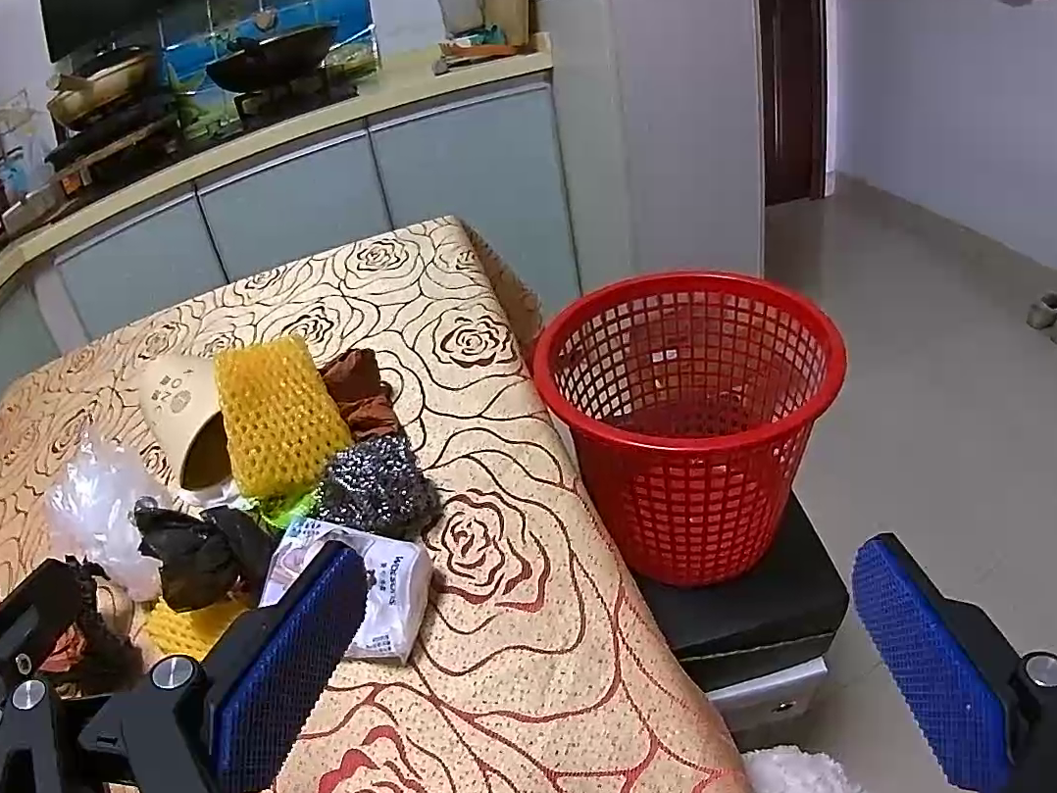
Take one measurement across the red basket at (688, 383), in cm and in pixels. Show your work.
Physical size: about 22.3 cm
Opposite edges: (647, 276), (773, 534)
Size in pixels = sqrt((773 - 647)^2 + (534 - 276)^2) = 287 px
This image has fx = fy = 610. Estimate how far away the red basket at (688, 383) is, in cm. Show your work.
Depth = focal length * physical size / size in pixels = 610 * 22.3 / 287 = 47.4 cm
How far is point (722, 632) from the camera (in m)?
0.418
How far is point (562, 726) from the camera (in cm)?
19.9
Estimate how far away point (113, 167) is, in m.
0.917
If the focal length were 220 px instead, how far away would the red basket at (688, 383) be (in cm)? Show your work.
Depth = focal length * physical size / size in pixels = 220 * 22.3 / 287 = 17.1 cm
